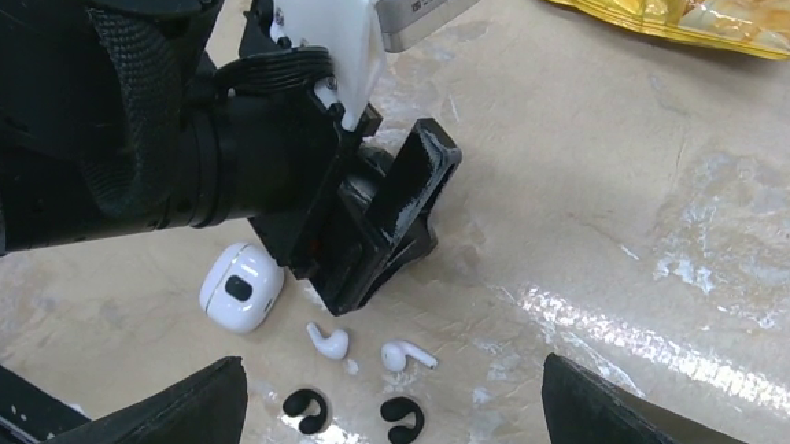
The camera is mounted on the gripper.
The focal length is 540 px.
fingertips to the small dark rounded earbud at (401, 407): 158 mm
